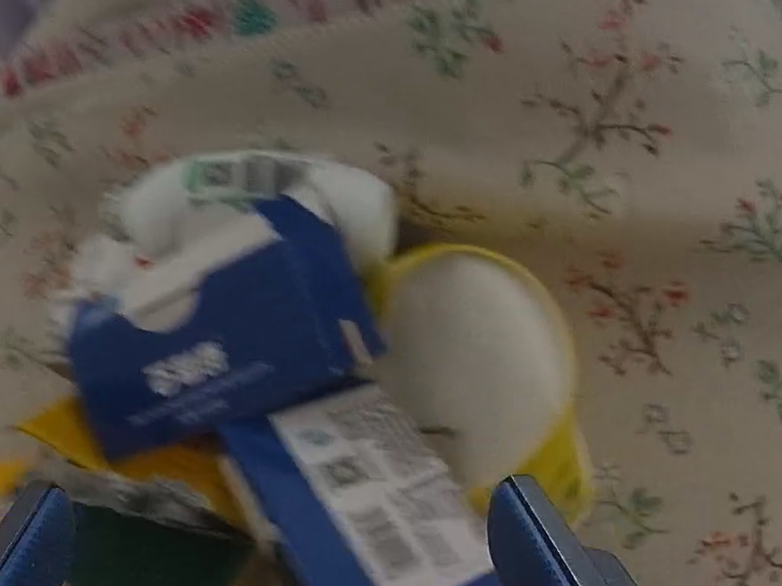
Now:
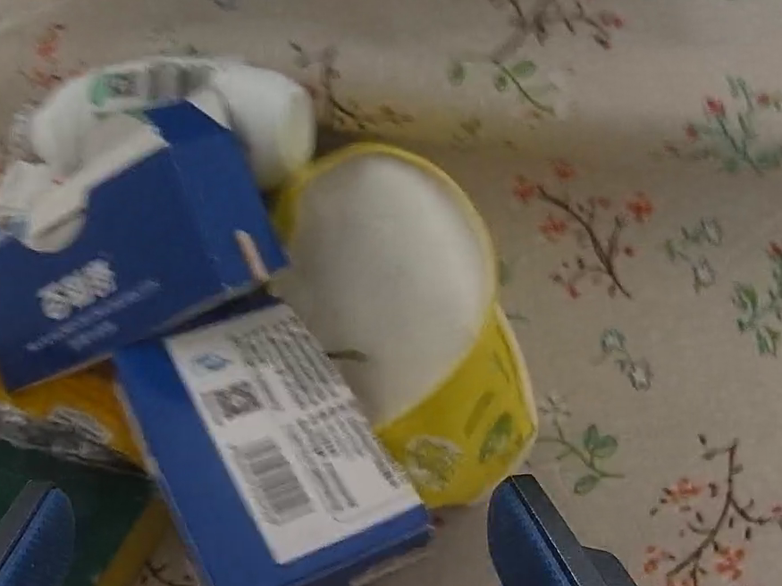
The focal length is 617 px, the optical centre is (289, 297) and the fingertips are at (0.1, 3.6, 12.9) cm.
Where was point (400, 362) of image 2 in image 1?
[491, 437]
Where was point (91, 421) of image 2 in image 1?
[187, 488]
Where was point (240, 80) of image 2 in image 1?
[337, 179]
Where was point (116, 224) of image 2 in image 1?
[229, 309]
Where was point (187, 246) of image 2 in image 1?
[301, 333]
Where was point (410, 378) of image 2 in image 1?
[501, 451]
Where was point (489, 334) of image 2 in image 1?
[568, 412]
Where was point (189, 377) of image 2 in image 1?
[299, 451]
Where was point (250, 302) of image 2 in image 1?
[344, 382]
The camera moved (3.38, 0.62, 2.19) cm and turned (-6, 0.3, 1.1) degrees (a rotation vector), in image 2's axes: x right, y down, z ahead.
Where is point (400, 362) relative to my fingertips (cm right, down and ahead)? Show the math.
Same point in image 1: (491, 437)
Lens distortion: too large to triangulate
Estimated depth ≈ 16.0 cm
Right of the camera = (x − centre x) × depth / focal length = (400 − 289) × 16.0 / 617 = 2.9 cm
Down from the camera = (y − centre y) × depth / focal length = (362 − 297) × 16.0 / 617 = 1.7 cm
From the fingertips = (right, down, depth) − fingertips = (2.9, 1.7, 16.0) − (0.1, 3.6, 12.9) = (2.8, -1.9, 3.1) cm
Would the fingertips close on that exact spot? no
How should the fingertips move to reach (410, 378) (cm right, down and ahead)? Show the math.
Same point in image 1: (501, 451)
Lens distortion: too large to triangulate
Estimated depth ≈ 15.7 cm
Right of the camera = (x − centre x) × depth / focal length = (410 − 289) × 15.7 / 617 = 3.1 cm
Down from the camera = (y − centre y) × depth / focal length = (378 − 297) × 15.7 / 617 = 2.1 cm
From the fingertips = (right, down, depth) − fingertips = (3.1, 2.1, 15.7) − (0.1, 3.6, 12.9) = (3.0, -1.5, 2.8) cm
Would the fingertips close on that exact spot? no
